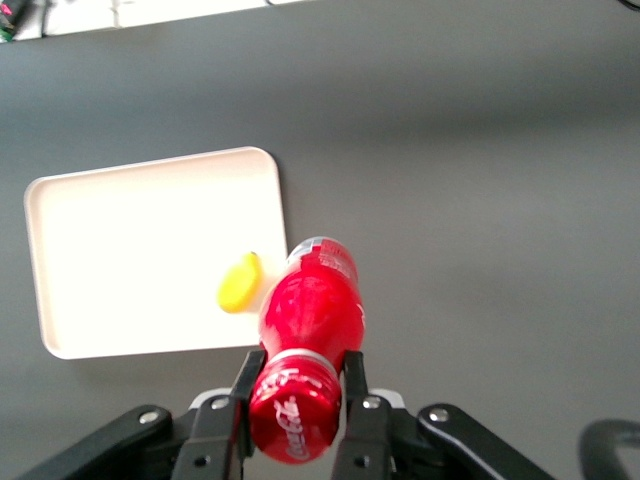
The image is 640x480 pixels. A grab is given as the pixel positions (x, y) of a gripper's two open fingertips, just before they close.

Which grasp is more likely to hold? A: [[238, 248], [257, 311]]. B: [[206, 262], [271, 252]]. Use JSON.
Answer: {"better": "A", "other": "slips"}

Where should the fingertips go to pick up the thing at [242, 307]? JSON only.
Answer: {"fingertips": [[223, 268], [266, 295]]}

